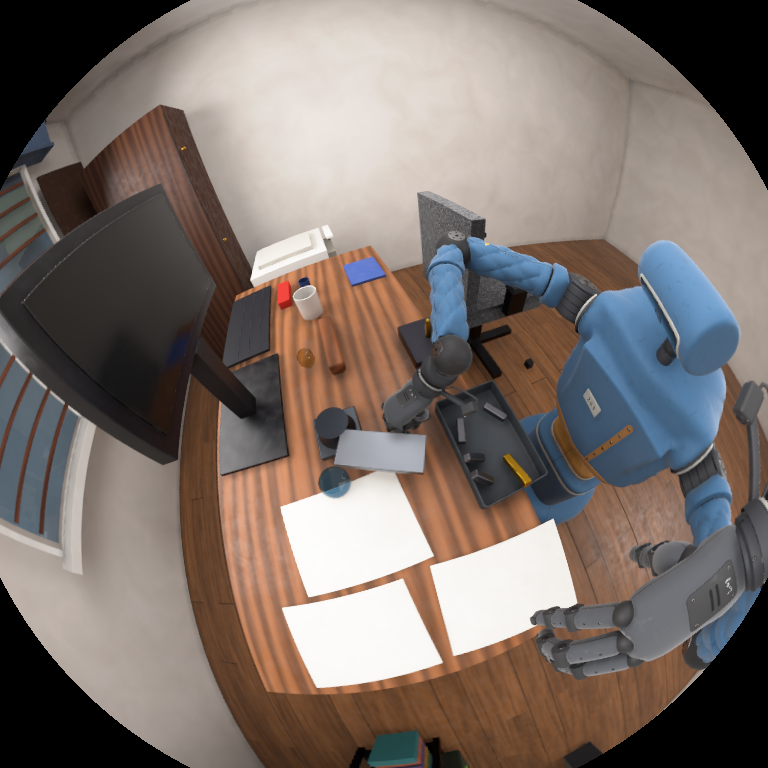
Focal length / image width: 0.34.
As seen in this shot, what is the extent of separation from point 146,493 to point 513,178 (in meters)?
3.822

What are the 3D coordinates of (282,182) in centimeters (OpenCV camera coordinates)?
(-72.1, -143.2, 135.2)

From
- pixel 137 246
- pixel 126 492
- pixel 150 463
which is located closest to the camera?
pixel 137 246

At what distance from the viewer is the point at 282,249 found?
130.3 cm

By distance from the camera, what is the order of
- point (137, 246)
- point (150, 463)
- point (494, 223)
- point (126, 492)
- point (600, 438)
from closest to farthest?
point (137, 246), point (600, 438), point (126, 492), point (150, 463), point (494, 223)

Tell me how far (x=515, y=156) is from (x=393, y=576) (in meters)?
2.961

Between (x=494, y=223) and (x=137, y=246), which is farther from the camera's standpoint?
(x=494, y=223)

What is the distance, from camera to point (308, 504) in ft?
1.700

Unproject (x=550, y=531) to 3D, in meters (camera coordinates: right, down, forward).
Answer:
(0.349, 0.309, 0.403)

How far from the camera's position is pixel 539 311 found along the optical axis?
1.759 meters

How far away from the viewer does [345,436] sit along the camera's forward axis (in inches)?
20.87

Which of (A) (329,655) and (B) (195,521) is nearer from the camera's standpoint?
(A) (329,655)

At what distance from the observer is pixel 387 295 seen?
2.911 ft

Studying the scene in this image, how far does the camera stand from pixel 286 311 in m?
0.931

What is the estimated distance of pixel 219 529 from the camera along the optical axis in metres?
1.158

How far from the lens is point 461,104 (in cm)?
108.9

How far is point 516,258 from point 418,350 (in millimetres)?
337

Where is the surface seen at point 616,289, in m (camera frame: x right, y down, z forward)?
(2.476, -1.006, 1.839)

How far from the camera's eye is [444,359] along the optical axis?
0.407 metres

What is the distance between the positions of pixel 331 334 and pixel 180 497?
165.6cm

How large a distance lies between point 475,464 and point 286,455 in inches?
17.35

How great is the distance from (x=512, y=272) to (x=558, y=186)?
2.843 meters

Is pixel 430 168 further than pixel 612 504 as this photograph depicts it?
Yes
